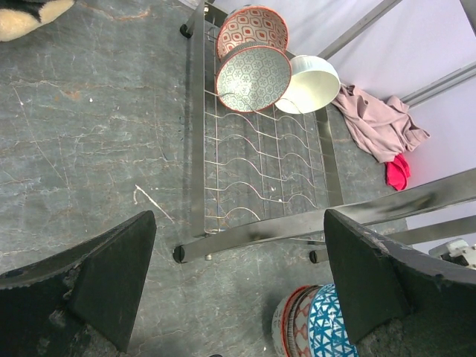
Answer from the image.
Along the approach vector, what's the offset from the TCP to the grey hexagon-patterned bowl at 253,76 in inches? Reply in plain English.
Something like 13.9 inches.
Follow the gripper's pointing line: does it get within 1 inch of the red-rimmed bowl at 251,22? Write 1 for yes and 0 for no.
0
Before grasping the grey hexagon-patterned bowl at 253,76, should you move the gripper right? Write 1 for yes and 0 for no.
1
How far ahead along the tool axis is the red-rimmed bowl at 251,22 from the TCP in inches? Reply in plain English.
Roughly 16.0 inches ahead of the tips.
